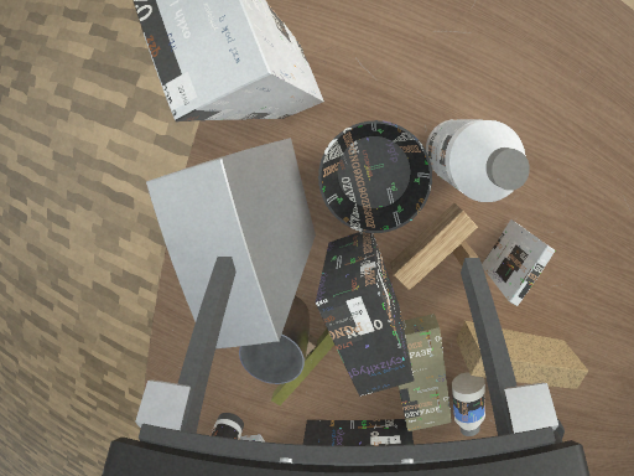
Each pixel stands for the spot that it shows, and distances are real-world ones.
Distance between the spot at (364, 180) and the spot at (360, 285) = 15.0 centimeters
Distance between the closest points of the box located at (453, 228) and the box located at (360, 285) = 0.7 centimeters
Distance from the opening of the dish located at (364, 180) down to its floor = 3.8 centimeters
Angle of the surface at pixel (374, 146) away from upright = 90 deg
